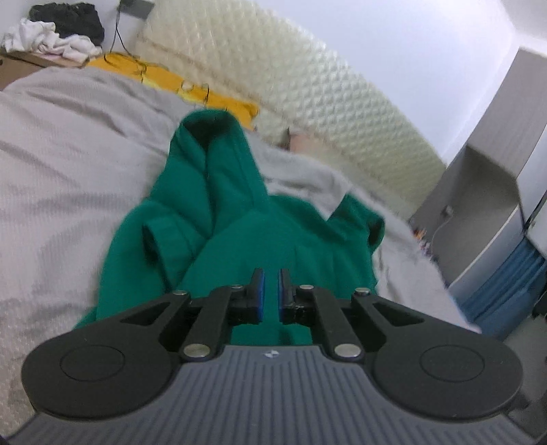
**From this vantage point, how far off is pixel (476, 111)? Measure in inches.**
Approx. 50.1 inches.

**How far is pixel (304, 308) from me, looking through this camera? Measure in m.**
Approx. 0.096 metres.

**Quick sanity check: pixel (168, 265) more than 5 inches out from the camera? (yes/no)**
Yes.

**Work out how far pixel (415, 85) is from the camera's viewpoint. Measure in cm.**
Approx. 112.9 centimetres.

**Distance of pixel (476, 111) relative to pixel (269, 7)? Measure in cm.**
Approx. 151.6 centimetres.

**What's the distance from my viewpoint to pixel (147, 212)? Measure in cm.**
Approx. 28.0 centimetres.

